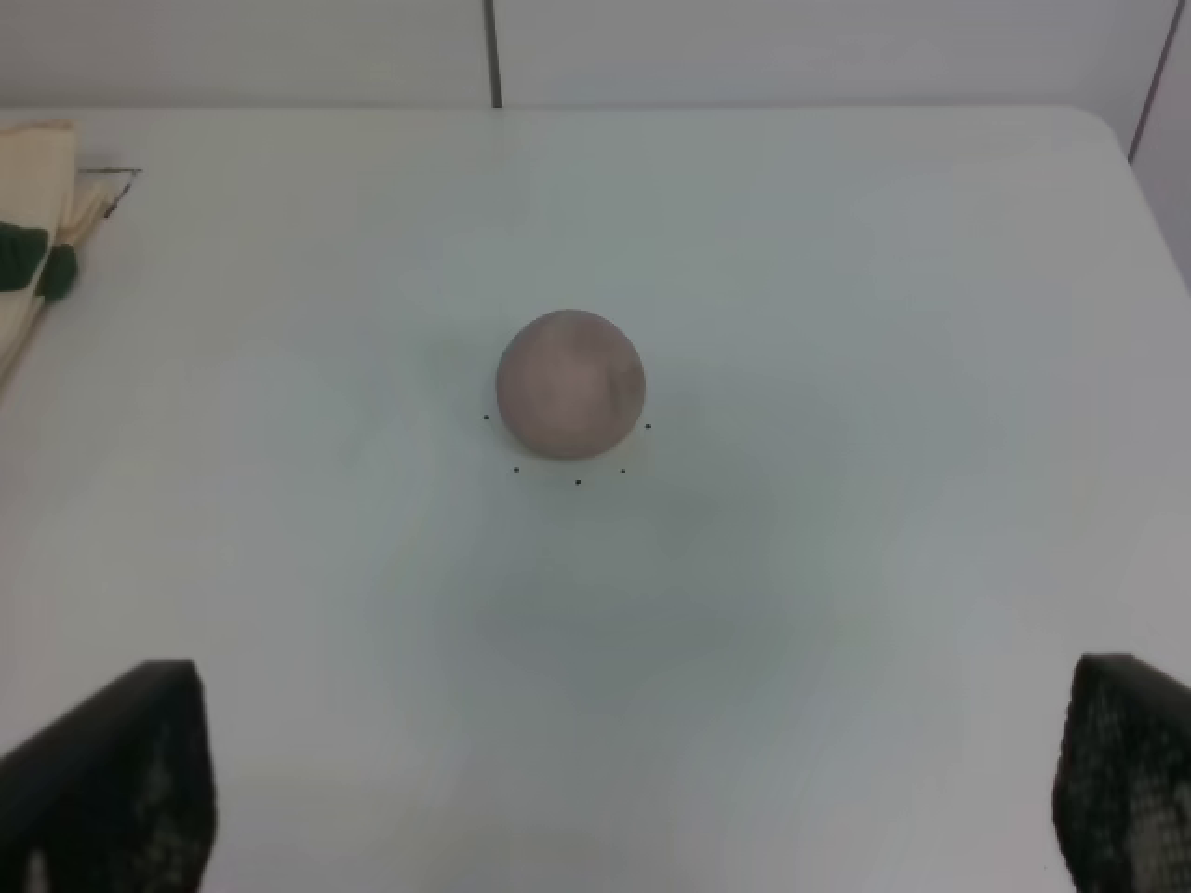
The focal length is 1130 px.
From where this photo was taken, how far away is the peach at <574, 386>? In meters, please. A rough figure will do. approximately 0.47 m
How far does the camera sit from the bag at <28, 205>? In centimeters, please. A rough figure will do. approximately 62 cm
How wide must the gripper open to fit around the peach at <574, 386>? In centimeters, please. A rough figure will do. approximately 7 cm
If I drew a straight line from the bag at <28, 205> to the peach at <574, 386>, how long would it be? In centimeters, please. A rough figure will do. approximately 35 cm
